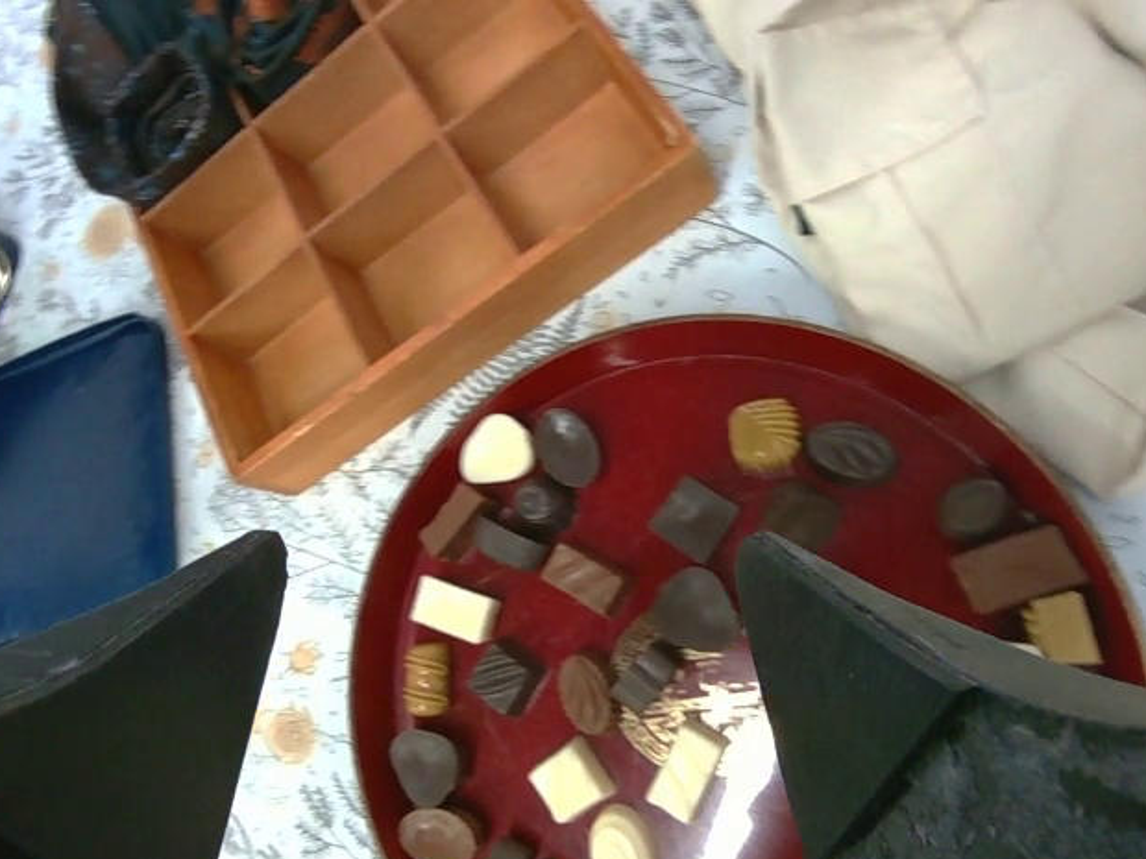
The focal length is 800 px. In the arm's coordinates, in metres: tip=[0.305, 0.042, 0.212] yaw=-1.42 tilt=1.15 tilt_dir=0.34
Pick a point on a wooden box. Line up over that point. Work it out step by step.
Wooden box: at (470, 165)
Spot straight below the gripper: (696, 599)
Offset right in the picture ≈ -0.100 m
Offset up in the picture ≈ 0.215 m
Picture right, in the arm's axes = (cos(yaw), sin(yaw)) = (cos(-1.42), sin(-1.42)) = (0.150, -0.989)
Picture up, in the arm's axes = (-sin(yaw), cos(yaw)) = (0.989, 0.150)
Move = offset right × picture right + offset up × picture up = -0.100 × (0.150, -0.989) + 0.215 × (0.989, 0.150) = (0.198, 0.131) m
Goal = tip + move = (0.305, 0.042) + (0.198, 0.131) = (0.503, 0.173) m
Length of the move = √(0.198² + 0.131²) = 0.237 m
Lined up to begin with (within 0.02 m)? 0.237 ≥ 0.02, so no
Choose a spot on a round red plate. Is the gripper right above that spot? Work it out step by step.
Round red plate: at (655, 379)
Spot straight below the gripper: (696, 599)
Offset right in the picture ≈ -0.016 m
Offset up in the picture ≈ 0.097 m
Picture right, in the arm's axes = (cos(yaw), sin(yaw)) = (cos(-1.42), sin(-1.42)) = (0.150, -0.989)
Picture up, in the arm's axes = (-sin(yaw), cos(yaw)) = (0.989, 0.150)
Move = offset right × picture right + offset up × picture up = -0.016 × (0.150, -0.989) + 0.097 × (0.989, 0.150) = (0.094, 0.030) m
Goal = tip + move = (0.305, 0.042) + (0.094, 0.030) = (0.399, 0.072) m
Length of the move = √(0.094² + 0.030²) = 0.099 m
Lined up (within 0.02 m)? 0.099 ≥ 0.02, so no
